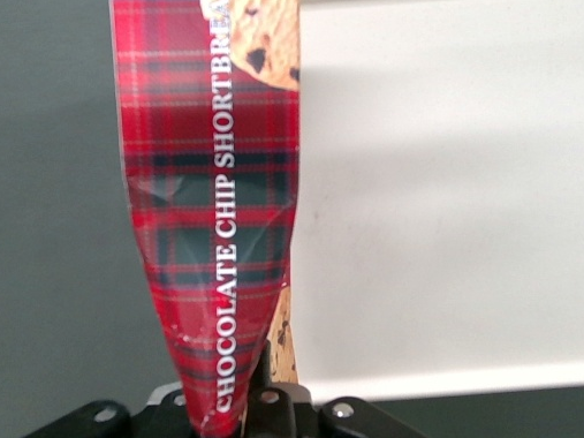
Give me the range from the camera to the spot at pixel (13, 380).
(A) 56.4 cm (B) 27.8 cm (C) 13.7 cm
B
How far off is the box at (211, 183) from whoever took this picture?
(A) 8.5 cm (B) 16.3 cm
A
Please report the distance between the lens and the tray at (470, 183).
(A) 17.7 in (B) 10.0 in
B
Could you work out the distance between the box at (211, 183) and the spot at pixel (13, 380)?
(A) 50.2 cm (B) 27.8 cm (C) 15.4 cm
B
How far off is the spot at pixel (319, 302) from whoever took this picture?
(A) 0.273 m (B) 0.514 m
A
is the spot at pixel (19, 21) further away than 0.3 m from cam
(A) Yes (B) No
B
